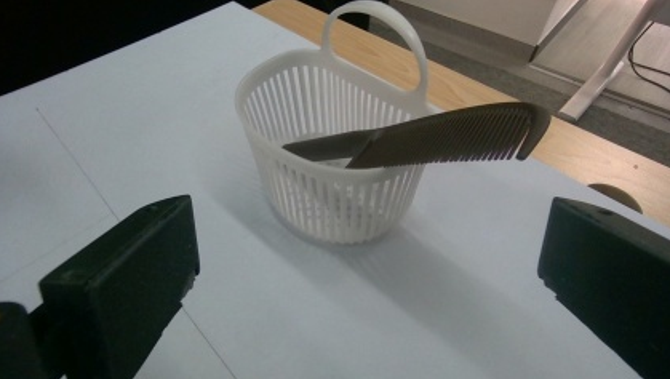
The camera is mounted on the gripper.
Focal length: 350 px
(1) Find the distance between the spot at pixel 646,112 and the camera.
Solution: 1301 millimeters.
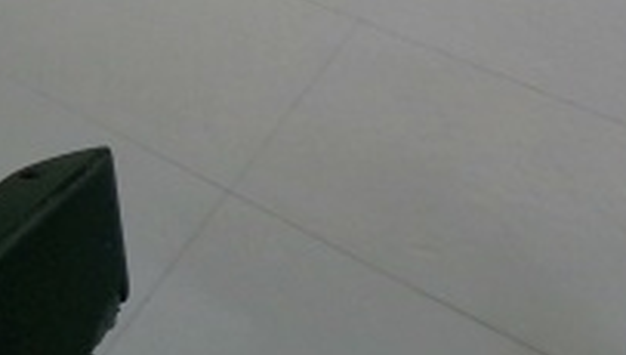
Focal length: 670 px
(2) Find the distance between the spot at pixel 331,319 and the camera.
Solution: 216 millimeters.
